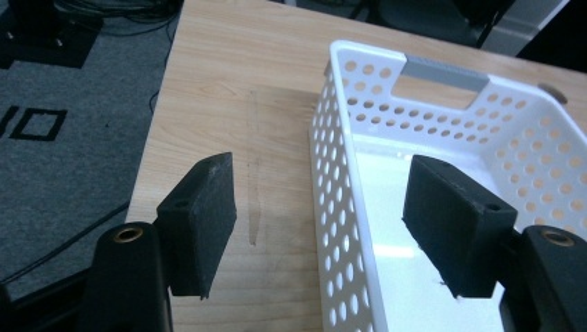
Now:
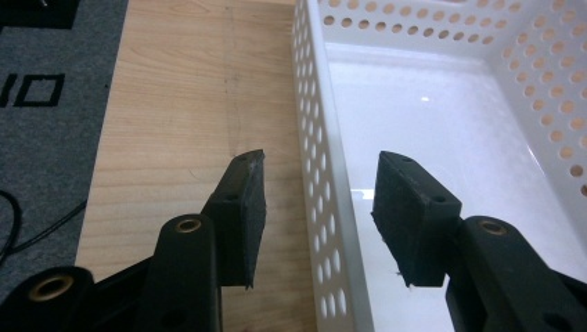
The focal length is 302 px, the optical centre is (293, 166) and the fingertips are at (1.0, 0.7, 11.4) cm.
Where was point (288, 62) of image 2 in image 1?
[306, 149]
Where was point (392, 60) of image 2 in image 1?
[398, 150]
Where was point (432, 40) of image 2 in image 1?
[435, 137]
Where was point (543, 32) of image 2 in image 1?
[532, 143]
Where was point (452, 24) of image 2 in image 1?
[453, 126]
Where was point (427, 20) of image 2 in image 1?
[431, 121]
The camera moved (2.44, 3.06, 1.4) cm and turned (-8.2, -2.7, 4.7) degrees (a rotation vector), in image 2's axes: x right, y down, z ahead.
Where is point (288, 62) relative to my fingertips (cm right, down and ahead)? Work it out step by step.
In image 1: (306, 149)
Lens distortion: small
With the camera's turn undone = (306, 149) rotated by (8.2, 2.7, -4.7) degrees = (317, 103)
Parallax in y = 103 - 62 = 41 px
Pixels from centre = 103 - 166 = -63 px
Depth = (focal length * move down - pixels from centre * move ahead) / parallax = (302 * 3.06 - (-63) * 1.4) / 41 = (924.12 - (-88.2)) / 41 = 1012.32 / 41 = 24.7 cm
Right of the camera = (x - centre x) * depth / focal length = (288 - 293) * 24.7 / 302 = -0.4 cm
Down from the camera = (y - centre y) * depth / focal length = (62 - 166) * 24.7 / 302 = -8.5 cm
Offset = (right, down, depth) - fingertips = (-0.4, -8.5, 24.7) - (1.0, 0.7, 11.4) = (-1.4, -9.2, 13.3) cm
Would closing now pinch that exact spot? no
